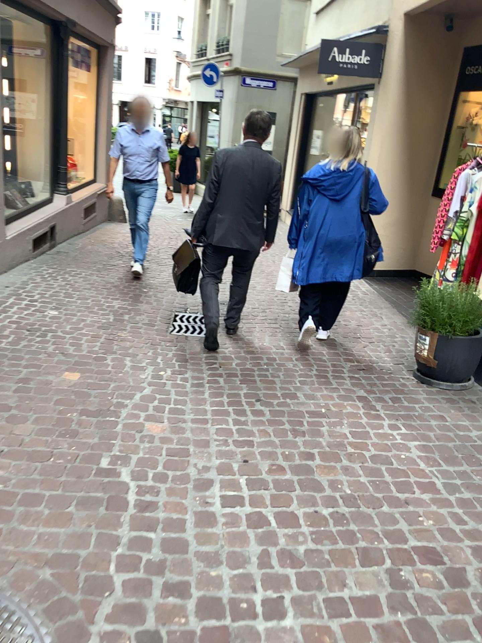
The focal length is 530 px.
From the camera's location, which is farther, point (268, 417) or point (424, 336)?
point (424, 336)

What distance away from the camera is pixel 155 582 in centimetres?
171

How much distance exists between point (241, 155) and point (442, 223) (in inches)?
63.8

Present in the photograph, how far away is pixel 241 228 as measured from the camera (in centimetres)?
365

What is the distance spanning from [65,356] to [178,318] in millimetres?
1055

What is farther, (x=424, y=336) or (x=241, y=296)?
(x=241, y=296)

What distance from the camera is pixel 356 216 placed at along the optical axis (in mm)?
3689

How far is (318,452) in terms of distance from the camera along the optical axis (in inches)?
102

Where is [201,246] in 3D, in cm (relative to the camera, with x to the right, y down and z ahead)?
(-28, -48, 376)

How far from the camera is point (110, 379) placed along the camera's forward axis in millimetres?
3127

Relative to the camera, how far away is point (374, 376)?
3541 mm

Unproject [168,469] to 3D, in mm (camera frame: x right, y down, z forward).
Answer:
(-314, 678, 2328)

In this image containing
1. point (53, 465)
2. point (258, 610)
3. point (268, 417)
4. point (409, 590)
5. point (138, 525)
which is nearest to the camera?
point (258, 610)

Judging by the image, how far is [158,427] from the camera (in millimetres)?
2676

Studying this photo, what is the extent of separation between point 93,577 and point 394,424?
71.1 inches

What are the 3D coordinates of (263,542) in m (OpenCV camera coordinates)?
(0.09, 0.83, 1.94)

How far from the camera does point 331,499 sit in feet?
7.27

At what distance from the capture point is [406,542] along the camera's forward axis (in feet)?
6.56

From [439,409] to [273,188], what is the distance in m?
1.82

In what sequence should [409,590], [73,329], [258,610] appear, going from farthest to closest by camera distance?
[73,329]
[409,590]
[258,610]

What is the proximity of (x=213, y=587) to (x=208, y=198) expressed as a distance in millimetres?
2560

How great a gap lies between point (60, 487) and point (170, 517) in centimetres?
46

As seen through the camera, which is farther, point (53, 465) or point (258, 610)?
point (53, 465)
